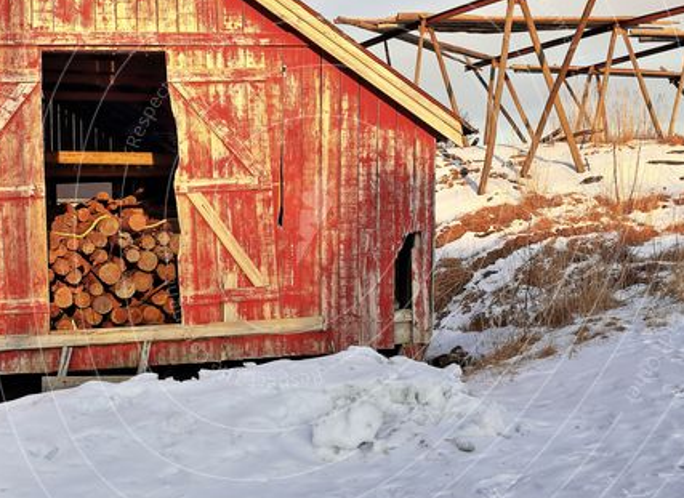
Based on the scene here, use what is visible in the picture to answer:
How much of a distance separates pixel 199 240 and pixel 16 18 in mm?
2866

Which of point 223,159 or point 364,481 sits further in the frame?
point 223,159

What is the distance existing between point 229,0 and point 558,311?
529 centimetres

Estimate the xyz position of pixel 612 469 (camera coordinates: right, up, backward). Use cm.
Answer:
(174, -142, -593)

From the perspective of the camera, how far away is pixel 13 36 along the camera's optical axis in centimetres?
901

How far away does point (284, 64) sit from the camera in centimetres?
974

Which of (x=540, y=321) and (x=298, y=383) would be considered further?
(x=540, y=321)

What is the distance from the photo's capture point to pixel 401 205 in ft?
33.3

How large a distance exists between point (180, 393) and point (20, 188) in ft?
9.66

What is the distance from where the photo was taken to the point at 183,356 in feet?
31.6

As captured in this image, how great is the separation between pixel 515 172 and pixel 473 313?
929 centimetres

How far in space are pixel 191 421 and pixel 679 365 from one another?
4245 mm

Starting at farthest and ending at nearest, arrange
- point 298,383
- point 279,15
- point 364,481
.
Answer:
1. point 279,15
2. point 298,383
3. point 364,481

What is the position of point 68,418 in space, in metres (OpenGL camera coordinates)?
(-2.15, -1.33, -7.10)

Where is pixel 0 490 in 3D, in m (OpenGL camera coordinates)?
(-2.26, -1.60, -5.96)

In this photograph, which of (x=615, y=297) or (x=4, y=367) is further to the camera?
(x=615, y=297)

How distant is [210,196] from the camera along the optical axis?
966 centimetres

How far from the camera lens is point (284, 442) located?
693 centimetres

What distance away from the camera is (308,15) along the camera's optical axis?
9.55 m

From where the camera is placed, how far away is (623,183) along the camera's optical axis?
18007mm

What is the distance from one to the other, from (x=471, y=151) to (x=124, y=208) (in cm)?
1500

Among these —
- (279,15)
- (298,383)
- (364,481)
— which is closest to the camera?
(364,481)

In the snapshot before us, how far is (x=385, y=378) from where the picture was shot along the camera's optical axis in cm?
784
